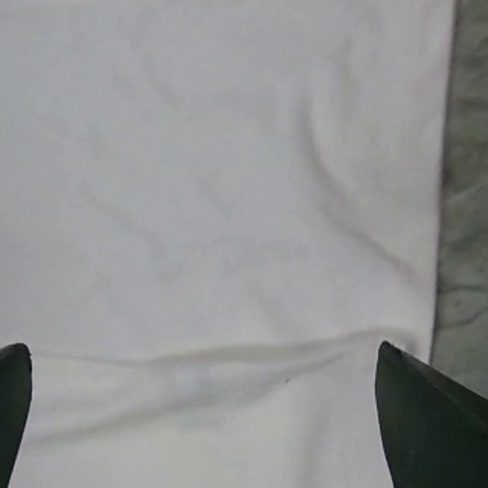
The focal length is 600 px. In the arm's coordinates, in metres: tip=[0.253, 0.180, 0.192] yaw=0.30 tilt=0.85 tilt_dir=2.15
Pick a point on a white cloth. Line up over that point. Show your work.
White cloth: at (170, 183)
Going straight down, the gripper lands at: (316, 299)
Error right in the picture: about -0.084 m
Error up in the picture: about 0.065 m
Picture right, in the arm's axes = (cos(yaw), sin(yaw)) = (cos(0.30), sin(0.30)) = (0.955, 0.296)
Picture up, in the arm's axes = (-sin(yaw), cos(yaw)) = (-0.296, 0.955)
Move = error right * picture right + error up * picture up = -0.084 * (0.955, 0.296) + 0.065 * (-0.296, 0.955) = (-0.099, 0.037) m
New position = tip + move = (0.253, 0.180) + (-0.099, 0.037) = (0.154, 0.217) m
Length of the move = sqrt((-0.099)^2 + 0.037^2) = 0.106 m
Lined up before the move (within 0.02 m)? 0.106 >= 0.02, so no
